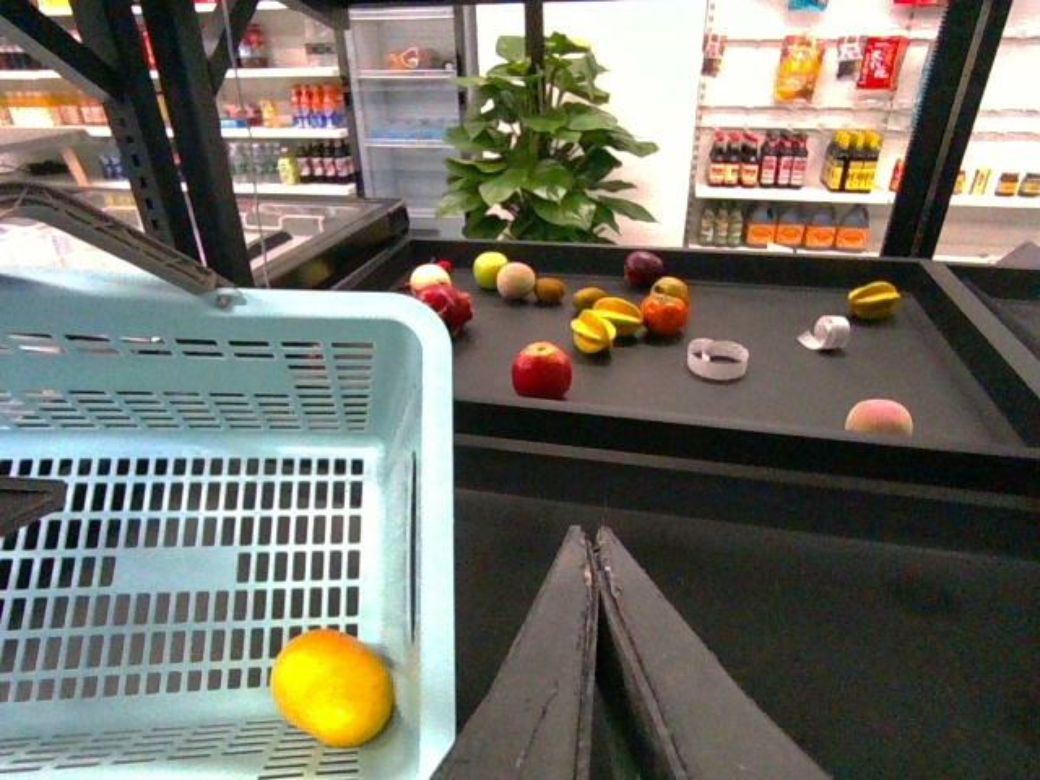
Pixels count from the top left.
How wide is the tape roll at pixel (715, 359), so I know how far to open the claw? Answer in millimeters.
I'd say 103 mm.
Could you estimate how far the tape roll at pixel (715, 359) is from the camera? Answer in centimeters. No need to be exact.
114 cm from the camera.
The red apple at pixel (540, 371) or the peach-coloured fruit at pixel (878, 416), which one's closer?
The nearer one is the peach-coloured fruit.
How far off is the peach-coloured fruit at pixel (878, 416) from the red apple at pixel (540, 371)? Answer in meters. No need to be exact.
~0.49 m
